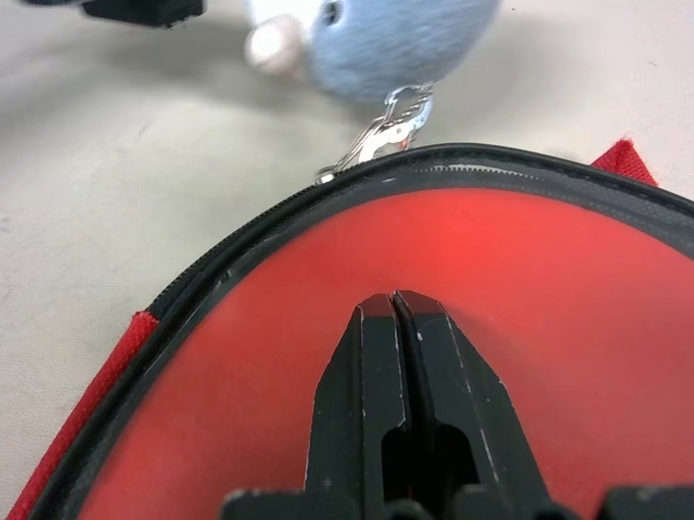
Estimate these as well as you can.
Q1. Of the small silver clasp @ (381,134) and the table tennis paddle @ (519,282), which has the smaller depth?
A1. table tennis paddle

Q2. Between the table tennis paddle @ (519,282) and the point at (416,192), what's the distance in cm? Roughly is fine. Digits only.
A2. 4

Q3. Estimate the distance between the camera and the point at (440,194). Use cm. Roughly is fine. Digits only.
A3. 12

Q4. Which is more close to camera, the point at (468,427) or the point at (346,293)?
A4. point at (468,427)

Q5. Say the depth of the point at (95,177). Use cm. Roughly is fine. Digits only.
A5. 17

Q6. how far the small silver clasp @ (381,134) from the point at (346,293)
Use cm. Roughly is fine. Digits only.
A6. 6

Q7. Of the point at (416,192) and the point at (208,178), which has the smaller depth?
A7. point at (416,192)

Q8. How much distance lies between the point at (544,339) and the point at (440,194), point to point in cm? Roughly is fine. Digits only.
A8. 5

